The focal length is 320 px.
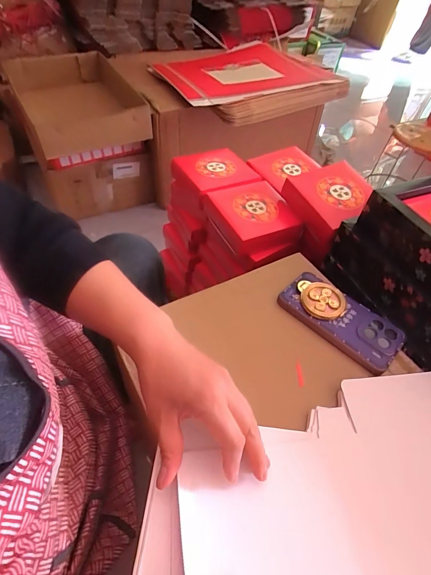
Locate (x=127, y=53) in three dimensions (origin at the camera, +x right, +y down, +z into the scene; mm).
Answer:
(-340, -903, 1241)

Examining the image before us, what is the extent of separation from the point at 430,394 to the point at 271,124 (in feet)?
3.383

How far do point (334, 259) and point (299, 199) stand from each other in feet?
0.413

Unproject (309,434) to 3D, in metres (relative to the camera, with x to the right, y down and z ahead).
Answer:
(0.093, 0.145, 0.317)

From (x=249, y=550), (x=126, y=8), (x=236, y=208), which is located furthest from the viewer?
(x=126, y=8)

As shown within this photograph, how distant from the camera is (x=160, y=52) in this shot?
4.443 feet

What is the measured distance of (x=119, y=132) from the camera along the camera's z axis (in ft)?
3.101

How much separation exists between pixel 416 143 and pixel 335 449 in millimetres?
1439

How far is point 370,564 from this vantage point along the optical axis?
26.0 cm

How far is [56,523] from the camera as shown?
23.9 cm

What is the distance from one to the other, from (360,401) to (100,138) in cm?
99.8

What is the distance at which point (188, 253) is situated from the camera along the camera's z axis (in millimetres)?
712

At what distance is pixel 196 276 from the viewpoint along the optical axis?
2.334 ft

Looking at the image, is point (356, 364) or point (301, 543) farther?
point (356, 364)

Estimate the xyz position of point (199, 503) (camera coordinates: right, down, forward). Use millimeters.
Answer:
(-13, 181, 269)

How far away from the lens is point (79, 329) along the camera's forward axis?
0.408 meters

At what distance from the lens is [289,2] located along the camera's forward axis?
64.82 inches

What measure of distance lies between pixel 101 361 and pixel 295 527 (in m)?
0.278

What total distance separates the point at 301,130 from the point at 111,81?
0.688 meters

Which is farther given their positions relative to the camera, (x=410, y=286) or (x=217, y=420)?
(x=410, y=286)

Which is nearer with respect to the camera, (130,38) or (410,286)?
(410,286)

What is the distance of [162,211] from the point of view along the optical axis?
119.5 centimetres

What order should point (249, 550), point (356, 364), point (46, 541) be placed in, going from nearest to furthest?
point (46, 541) < point (249, 550) < point (356, 364)
